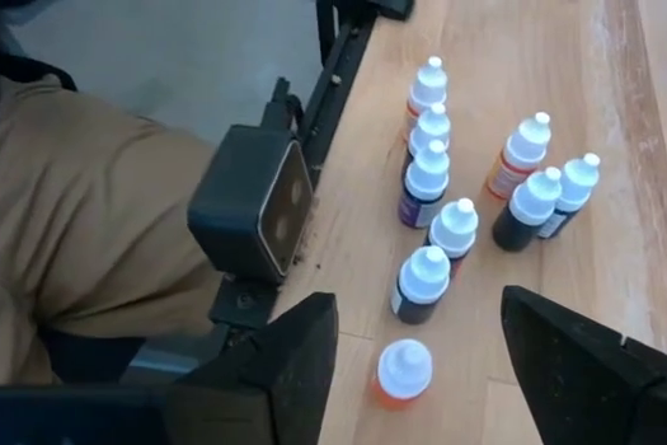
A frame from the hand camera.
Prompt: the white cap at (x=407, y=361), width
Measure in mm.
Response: About 17 mm across.

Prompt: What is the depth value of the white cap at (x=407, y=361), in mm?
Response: 123 mm.

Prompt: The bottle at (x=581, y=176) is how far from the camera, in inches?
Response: Somewhere near 6.6 in.

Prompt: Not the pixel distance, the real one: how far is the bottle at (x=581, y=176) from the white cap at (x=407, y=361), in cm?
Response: 10.5 cm or so.

